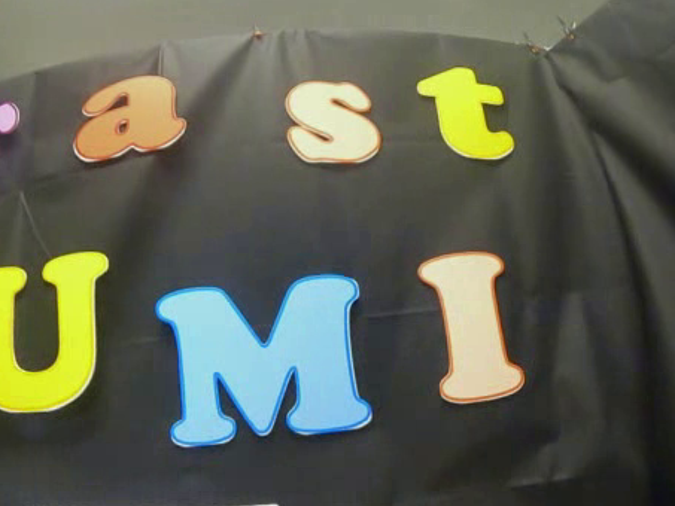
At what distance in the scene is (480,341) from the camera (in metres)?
0.833

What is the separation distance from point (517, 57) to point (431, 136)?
0.401 metres

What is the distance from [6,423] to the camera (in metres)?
0.636

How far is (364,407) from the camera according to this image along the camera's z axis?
769 mm

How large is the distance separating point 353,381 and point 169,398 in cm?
31.5

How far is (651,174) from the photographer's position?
0.775m

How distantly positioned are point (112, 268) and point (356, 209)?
45.0 cm

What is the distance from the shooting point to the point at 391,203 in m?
0.893

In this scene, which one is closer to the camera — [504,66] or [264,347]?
[264,347]

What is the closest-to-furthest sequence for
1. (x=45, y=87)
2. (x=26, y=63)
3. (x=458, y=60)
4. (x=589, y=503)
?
1. (x=589, y=503)
2. (x=45, y=87)
3. (x=458, y=60)
4. (x=26, y=63)

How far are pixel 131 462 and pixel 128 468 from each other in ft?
0.045

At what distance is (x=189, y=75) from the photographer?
35.78 inches

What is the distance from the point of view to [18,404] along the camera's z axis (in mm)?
647

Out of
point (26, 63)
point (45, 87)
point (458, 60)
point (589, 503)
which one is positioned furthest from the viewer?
point (26, 63)

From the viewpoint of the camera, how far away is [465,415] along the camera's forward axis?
79.0 centimetres

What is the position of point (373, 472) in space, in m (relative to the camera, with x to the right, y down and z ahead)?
(0.070, 0.419, 0.734)

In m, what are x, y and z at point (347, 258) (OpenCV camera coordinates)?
(0.019, 0.010, 0.847)

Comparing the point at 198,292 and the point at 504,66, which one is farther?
the point at 504,66

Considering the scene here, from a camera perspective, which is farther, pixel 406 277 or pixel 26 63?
pixel 26 63

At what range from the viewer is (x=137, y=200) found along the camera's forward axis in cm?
80.3

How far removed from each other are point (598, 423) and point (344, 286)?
57.4 cm

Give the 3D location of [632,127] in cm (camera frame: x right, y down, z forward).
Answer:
(59.5, -33.2, 81.0)

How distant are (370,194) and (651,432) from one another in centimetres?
73.5
